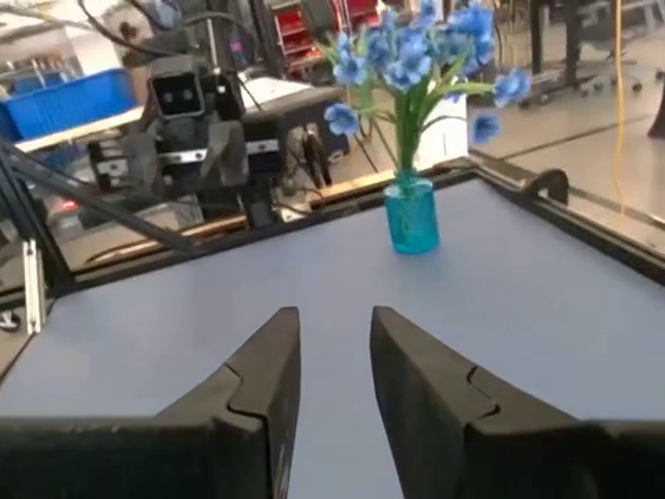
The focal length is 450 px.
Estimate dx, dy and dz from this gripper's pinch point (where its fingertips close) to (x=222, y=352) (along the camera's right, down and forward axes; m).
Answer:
(-0.122, 0.094, 0.372)

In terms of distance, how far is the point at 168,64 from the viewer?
397mm

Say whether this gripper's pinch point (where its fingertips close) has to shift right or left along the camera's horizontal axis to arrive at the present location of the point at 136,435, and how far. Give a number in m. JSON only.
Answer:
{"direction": "left", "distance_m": 0.016}

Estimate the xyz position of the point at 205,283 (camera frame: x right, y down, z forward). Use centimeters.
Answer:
(-18.5, 4.9, 63.7)

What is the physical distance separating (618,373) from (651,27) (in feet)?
14.96

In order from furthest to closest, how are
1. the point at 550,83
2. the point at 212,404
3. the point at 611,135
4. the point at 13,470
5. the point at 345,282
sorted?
1. the point at 550,83
2. the point at 611,135
3. the point at 345,282
4. the point at 212,404
5. the point at 13,470

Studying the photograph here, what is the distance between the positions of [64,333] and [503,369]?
556 millimetres

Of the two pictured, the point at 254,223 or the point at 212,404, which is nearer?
the point at 212,404

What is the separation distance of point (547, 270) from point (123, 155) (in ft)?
1.49

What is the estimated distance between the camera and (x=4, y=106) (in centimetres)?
184.2

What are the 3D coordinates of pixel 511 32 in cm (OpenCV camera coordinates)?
(173.8, -211.6, 450.7)

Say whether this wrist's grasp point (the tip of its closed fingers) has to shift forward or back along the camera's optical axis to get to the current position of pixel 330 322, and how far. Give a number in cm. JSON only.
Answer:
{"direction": "forward", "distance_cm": 38.5}

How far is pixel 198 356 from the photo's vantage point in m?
0.48

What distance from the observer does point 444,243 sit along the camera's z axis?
603 mm

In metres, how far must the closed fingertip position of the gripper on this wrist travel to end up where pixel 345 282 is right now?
0.46

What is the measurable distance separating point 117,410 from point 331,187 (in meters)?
0.56

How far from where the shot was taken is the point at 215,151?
1.226 feet

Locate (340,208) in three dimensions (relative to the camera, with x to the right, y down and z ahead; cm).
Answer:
(1.1, -6.8, 75.5)

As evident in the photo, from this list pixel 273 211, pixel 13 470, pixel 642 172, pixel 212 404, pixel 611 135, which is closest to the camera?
pixel 13 470

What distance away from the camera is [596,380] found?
1.181 feet

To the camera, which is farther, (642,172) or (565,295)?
(642,172)

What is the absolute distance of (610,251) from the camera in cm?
50.3

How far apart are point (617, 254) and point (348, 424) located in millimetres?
342

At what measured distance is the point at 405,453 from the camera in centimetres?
8.3

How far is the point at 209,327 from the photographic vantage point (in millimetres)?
529

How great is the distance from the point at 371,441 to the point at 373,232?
374mm

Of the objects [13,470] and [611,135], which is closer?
[13,470]
